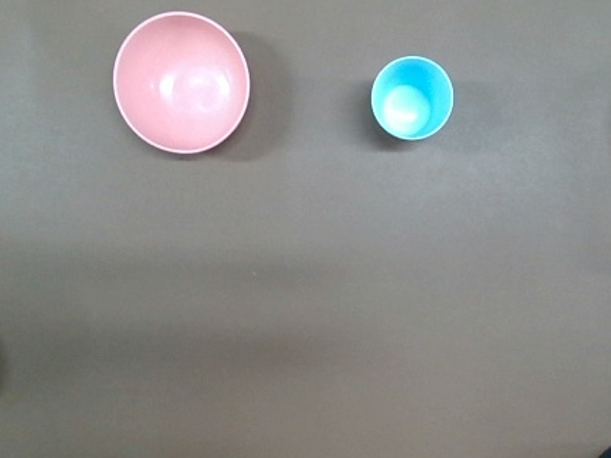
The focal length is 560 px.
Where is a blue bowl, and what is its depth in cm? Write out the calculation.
Location: (413, 91)
Endpoints: (412, 56), (412, 139)
Size in the image = 139 - 56 = 83 px
Physical size ≈ 8.5 cm
Distance = focal length · physical size / size in the image = 560 · 8.5 / 83 = 57.3 cm
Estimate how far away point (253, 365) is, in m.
0.64
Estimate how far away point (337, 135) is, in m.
0.60
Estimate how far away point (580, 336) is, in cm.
62.7
